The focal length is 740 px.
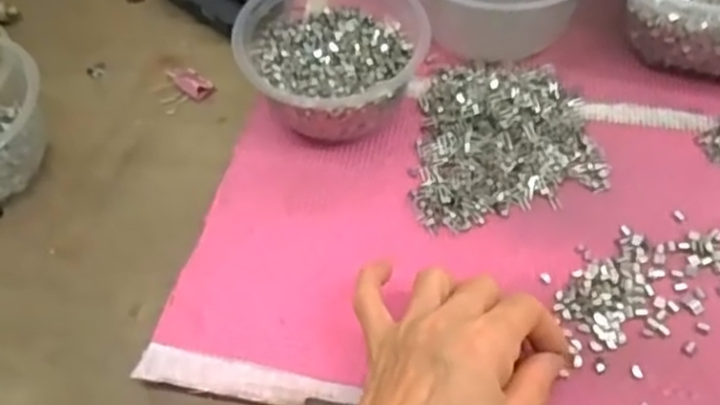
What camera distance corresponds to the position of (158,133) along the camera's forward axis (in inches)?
19.64

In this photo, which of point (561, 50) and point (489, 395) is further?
point (561, 50)

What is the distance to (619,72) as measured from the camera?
19.56 inches

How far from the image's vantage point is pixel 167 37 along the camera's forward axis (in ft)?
1.797

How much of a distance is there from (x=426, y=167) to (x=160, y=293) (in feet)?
0.572

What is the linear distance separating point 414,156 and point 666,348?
185 millimetres

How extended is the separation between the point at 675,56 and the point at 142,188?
356mm

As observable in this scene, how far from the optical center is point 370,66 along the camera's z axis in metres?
0.472

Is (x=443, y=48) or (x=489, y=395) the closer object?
(x=489, y=395)

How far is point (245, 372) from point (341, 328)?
5.5cm

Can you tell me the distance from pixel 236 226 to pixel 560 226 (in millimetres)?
191

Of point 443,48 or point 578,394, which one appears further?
point 443,48

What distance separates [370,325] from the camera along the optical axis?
35.9cm

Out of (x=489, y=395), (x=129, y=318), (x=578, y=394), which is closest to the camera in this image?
(x=489, y=395)

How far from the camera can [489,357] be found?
31.3cm

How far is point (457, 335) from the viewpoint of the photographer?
1.044 ft

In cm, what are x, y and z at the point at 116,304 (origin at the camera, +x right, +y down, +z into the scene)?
(-13.8, 5.8, 43.0)

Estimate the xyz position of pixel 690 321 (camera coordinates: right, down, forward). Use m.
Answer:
(0.178, 0.064, 0.390)

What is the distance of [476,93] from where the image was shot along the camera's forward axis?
18.61 inches

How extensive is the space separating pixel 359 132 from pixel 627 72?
194 mm

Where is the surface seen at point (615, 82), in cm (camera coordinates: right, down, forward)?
(17.4, -8.2, 49.6)

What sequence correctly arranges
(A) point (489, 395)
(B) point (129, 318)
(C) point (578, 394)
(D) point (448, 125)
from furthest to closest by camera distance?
(D) point (448, 125)
(B) point (129, 318)
(C) point (578, 394)
(A) point (489, 395)

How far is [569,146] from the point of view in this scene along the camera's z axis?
0.456m
